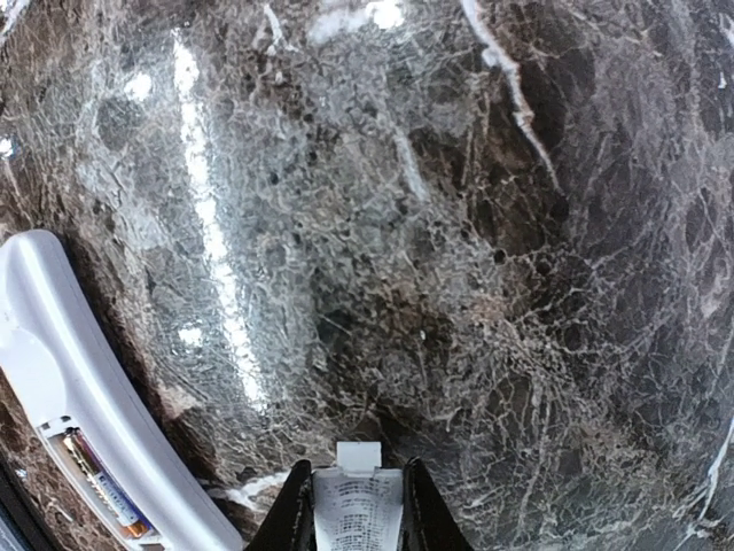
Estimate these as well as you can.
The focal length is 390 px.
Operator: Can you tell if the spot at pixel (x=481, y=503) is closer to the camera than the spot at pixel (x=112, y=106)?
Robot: Nope
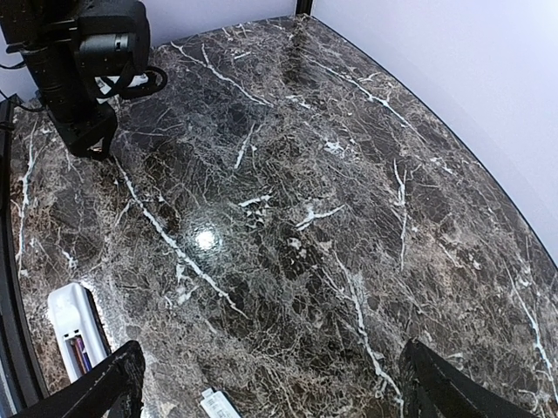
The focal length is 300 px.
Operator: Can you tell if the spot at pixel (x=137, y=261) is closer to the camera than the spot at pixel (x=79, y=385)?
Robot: Nope
